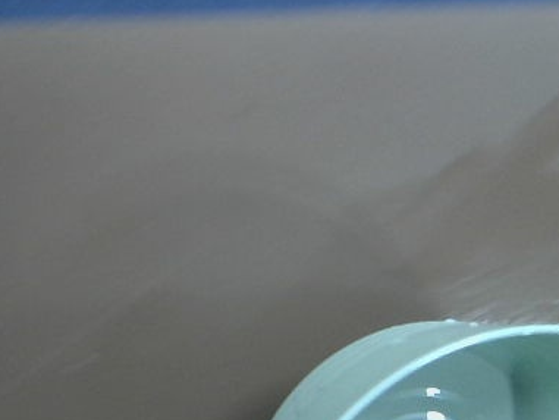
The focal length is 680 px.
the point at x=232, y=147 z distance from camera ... 191 mm.
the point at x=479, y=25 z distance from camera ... 209 mm.
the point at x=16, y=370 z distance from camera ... 179 mm.
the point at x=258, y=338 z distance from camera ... 197 mm.
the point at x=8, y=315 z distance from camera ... 177 mm.
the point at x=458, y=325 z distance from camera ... 197 mm.
